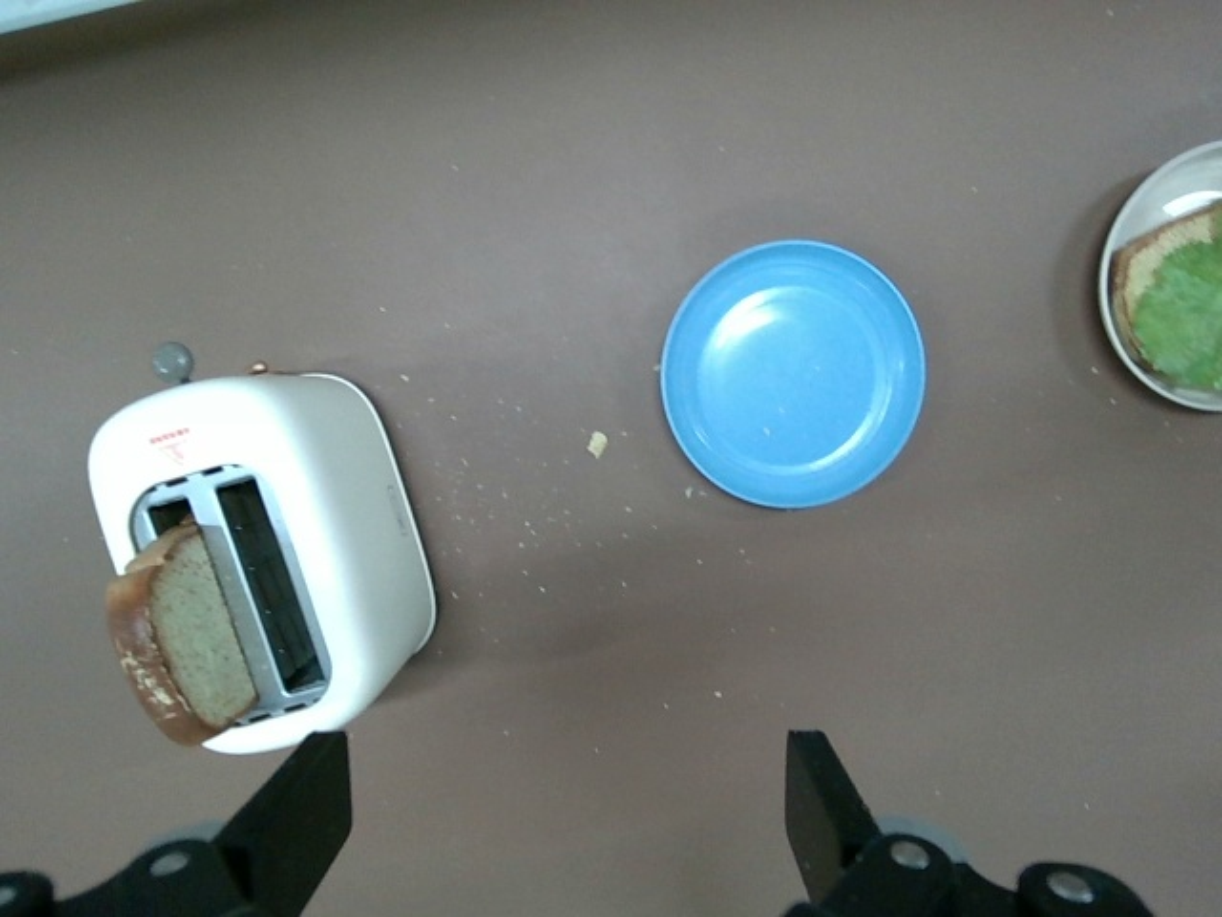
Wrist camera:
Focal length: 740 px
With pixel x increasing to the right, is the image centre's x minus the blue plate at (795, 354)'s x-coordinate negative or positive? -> negative
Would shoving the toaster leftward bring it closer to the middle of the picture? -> no
